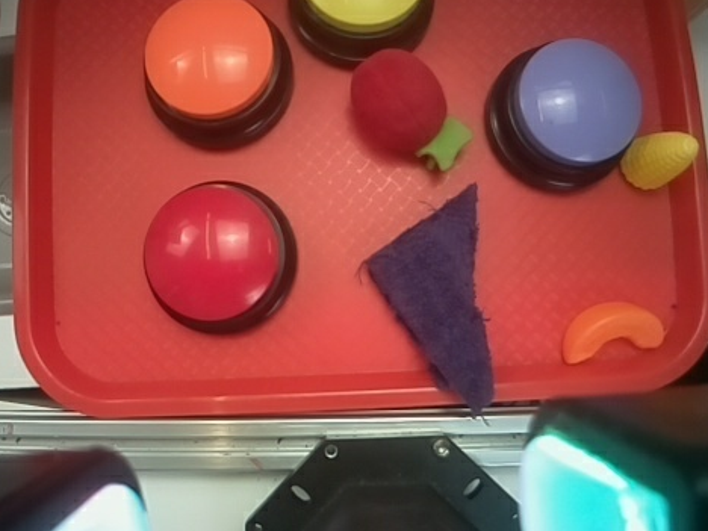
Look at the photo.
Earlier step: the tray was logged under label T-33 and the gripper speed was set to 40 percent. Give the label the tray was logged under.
The tray was logged under label T-33.
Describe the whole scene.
A red plastic tray fills most of the view, with orange, red, yellow-green and purple-blue dome buttons on black bases. Also on it are a round red toy with a green top, a yellow textured toy, an orange curved piece and a dark purple cloth that hangs over the near edge. Below the tray are a metal rail and dark gripper parts, with a teal glow at the lower right.
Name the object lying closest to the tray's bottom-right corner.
An orange, curved toy piece
From the red tray at pixel column 64, row 362, how far is the red plush strawberry at pixel column 398, row 100? Roughly is fine.
Somewhere around 24 centimeters.
camera to the purple button at pixel column 574, row 108 distance pls
Roughly is fine.
27 centimeters from the camera.
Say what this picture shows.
A red tray holds four dome-shaped push buttons, a dark purple piece of cloth and a few small toy items, seen from above.
